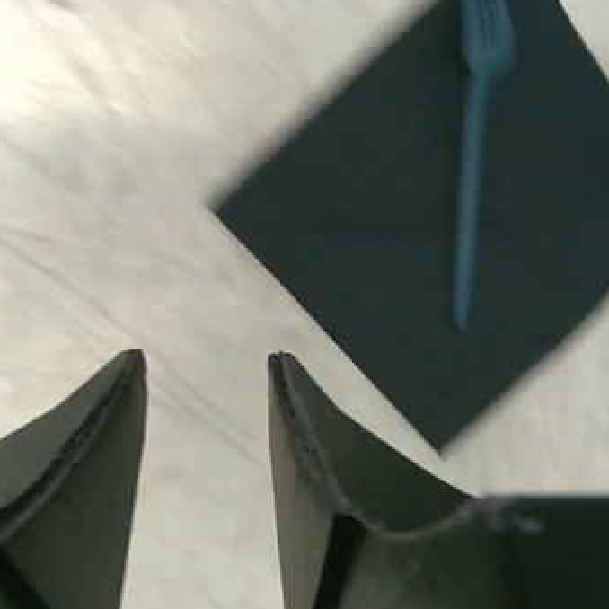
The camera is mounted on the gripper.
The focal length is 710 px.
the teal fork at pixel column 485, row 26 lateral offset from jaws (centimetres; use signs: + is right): 12.1
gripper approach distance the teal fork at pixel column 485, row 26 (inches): 8.8
